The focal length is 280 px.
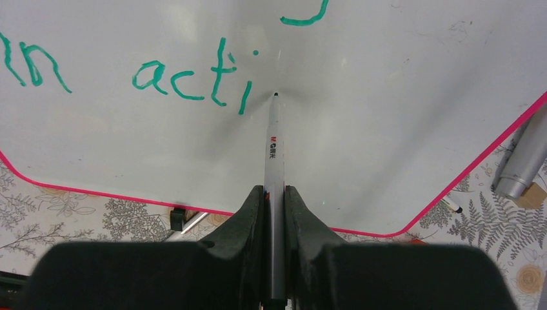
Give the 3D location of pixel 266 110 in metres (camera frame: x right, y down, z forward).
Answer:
(-0.007, -0.034, 0.203)

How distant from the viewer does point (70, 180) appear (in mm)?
281

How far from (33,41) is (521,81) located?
1.032ft

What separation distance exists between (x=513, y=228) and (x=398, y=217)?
206mm

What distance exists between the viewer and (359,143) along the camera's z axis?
8.72 inches

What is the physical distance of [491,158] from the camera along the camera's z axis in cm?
36.7

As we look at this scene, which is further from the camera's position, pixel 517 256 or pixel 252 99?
pixel 517 256

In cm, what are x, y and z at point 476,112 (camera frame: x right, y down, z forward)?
(14.2, -3.3, 19.5)

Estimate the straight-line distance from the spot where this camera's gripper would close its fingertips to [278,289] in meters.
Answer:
0.062

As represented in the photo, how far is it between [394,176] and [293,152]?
0.312 feet

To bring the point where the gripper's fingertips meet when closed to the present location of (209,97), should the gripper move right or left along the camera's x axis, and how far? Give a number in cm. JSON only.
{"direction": "left", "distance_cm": 4.7}

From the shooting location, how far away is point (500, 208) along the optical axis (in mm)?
369

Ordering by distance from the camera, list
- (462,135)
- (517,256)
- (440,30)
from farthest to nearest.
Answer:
(517,256)
(462,135)
(440,30)

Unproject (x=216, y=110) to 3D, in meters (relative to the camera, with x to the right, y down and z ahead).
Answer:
(-0.044, -0.035, 0.206)

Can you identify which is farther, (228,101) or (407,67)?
(228,101)

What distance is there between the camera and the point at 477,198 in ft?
1.197

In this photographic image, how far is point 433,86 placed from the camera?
18.2 cm

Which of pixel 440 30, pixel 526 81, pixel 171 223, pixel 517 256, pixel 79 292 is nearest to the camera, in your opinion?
pixel 79 292

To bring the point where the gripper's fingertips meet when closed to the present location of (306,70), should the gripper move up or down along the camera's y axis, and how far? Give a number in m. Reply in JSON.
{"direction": "up", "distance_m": 0.074}

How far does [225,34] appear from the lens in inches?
6.50

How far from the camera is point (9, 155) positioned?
0.862 ft

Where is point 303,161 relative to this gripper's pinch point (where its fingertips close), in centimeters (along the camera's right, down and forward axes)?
(2.4, -1.5, 9.1)

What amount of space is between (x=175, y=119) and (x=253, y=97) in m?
0.066

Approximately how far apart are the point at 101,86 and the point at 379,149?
0.215m

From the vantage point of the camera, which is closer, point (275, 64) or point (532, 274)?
point (275, 64)

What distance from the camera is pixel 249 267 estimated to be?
0.070m

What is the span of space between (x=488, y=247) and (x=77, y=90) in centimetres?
49.0
